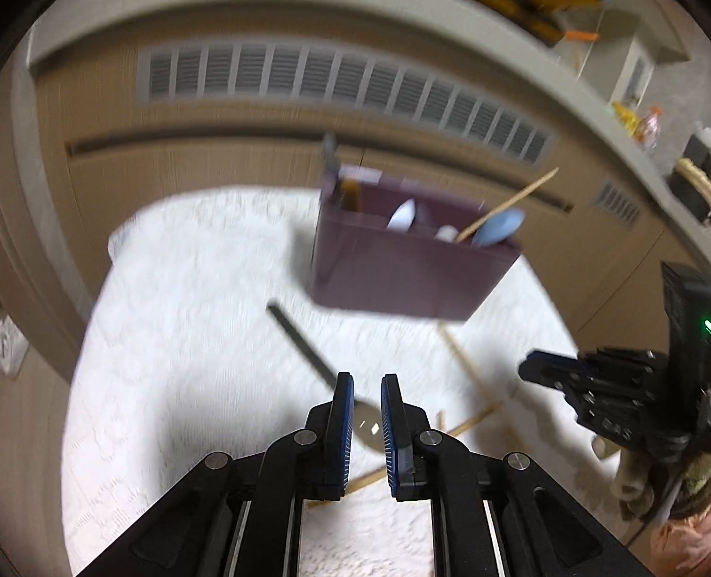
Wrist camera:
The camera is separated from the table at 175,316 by 22.4 centimeters.
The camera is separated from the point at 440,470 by 6.3 centimeters.
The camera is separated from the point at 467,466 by 6.3 centimeters.
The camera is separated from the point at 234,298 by 25.4 centimeters.
